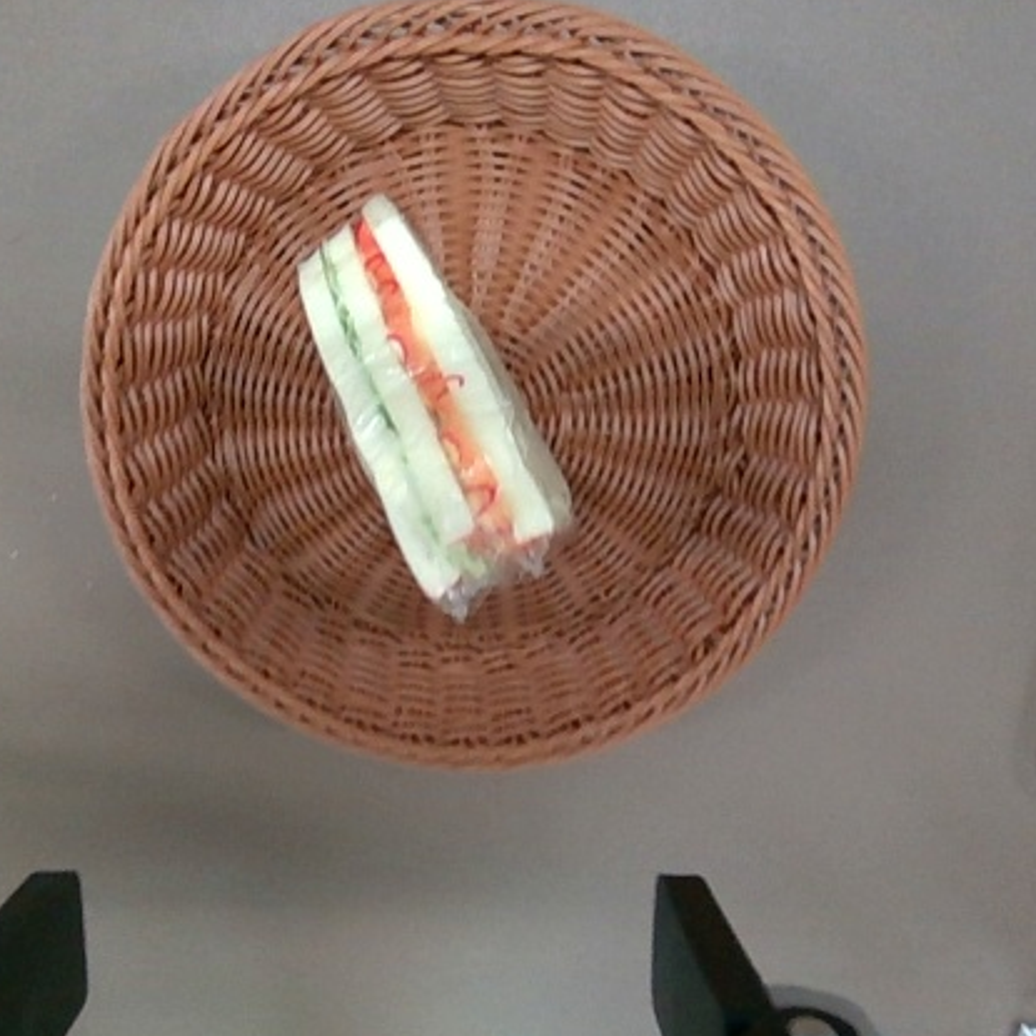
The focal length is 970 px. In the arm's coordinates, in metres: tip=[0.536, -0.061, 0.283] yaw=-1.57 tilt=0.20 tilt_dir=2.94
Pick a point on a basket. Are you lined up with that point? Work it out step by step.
Basket: pixel (645, 253)
Going straight down, the gripper lands at: (425, 576)
Error right in the image ≈ 0.080 m
Error up in the image ≈ 0.091 m
Image right, in the arm's axes = (cos(yaw), sin(yaw)) = (cos(-1.57), sin(-1.57)) = (0.001, -1.000)
Image up, in the arm's axes = (-sin(yaw), cos(yaw)) = (1.000, 0.001)
Move = error right × image right + error up × image up = 0.080 × (0.001, -1.000) + 0.091 × (1.000, 0.001) = (0.091, -0.080) m
Target = tip + move = (0.536, -0.061) + (0.091, -0.080) = (0.627, -0.141) m
Length of the move = √(0.091² + (-0.080)²) = 0.121 m
Lined up (within 0.02 m)? 0.121 ≥ 0.02, so no
